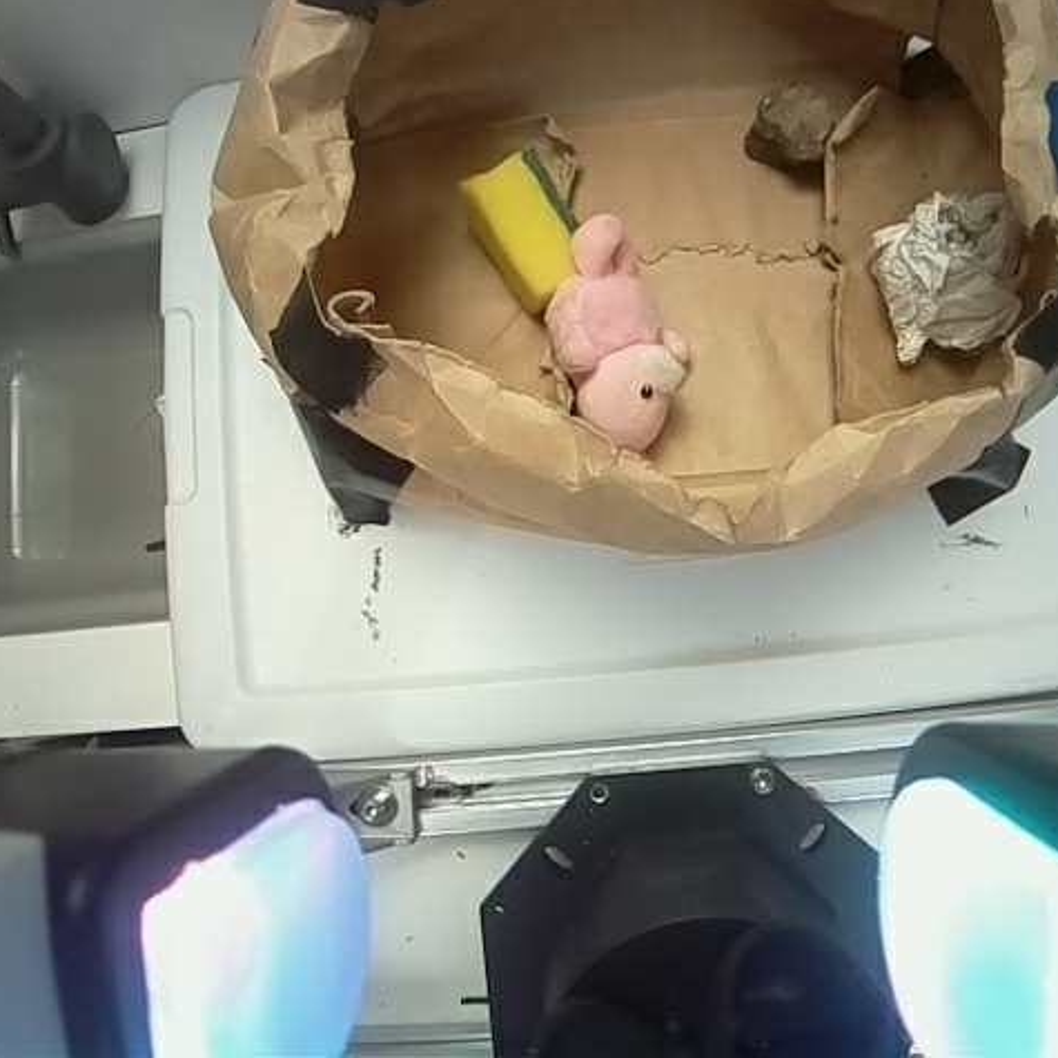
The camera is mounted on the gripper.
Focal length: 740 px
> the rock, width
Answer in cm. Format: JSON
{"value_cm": 2.7}
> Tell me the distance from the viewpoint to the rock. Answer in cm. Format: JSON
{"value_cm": 27.3}
